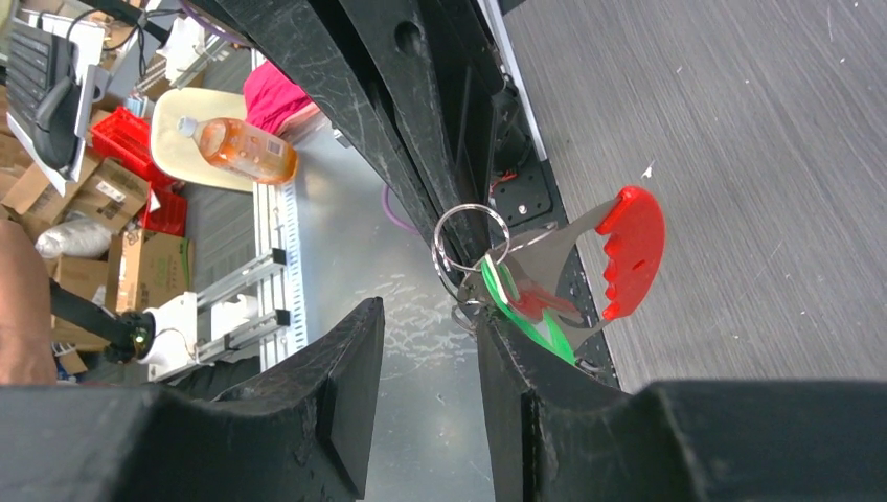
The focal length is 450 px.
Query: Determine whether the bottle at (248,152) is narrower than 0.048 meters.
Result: No.
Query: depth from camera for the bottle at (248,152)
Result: The bottle at (248,152) sits about 0.772 meters away.
